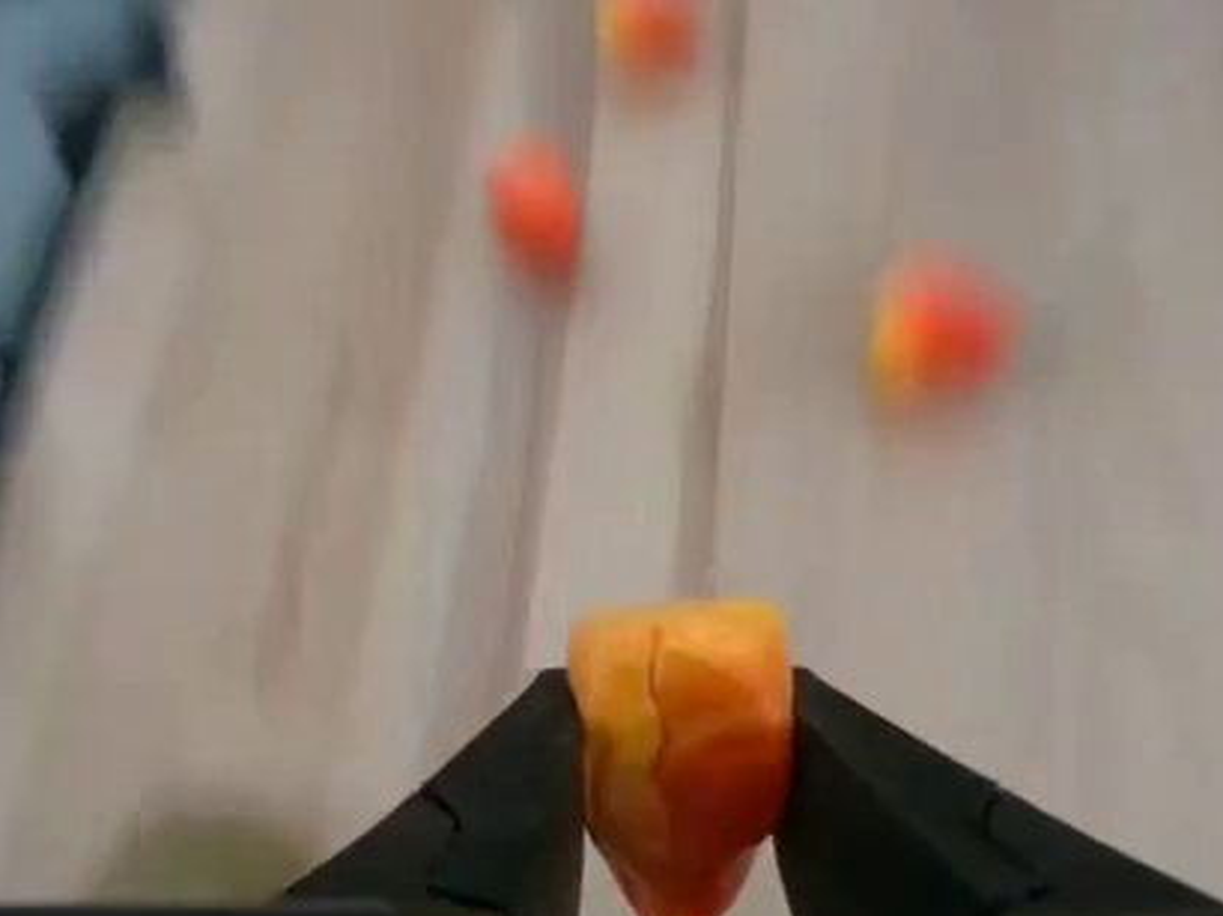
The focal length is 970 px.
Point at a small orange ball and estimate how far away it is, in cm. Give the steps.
Position in the image: (532, 192)
Edge pixels: (492, 218), (577, 201)
Apparent size = √((577 - 492)² + (218 - 201)²) = 87 px
Actual size ≈ 2.6 cm
Distance = focal length · actual size / apparent size = 970 · 2.6 / 87 = 29.0 cm
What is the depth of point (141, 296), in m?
0.32
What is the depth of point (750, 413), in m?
0.26
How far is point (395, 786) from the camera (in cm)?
24.5
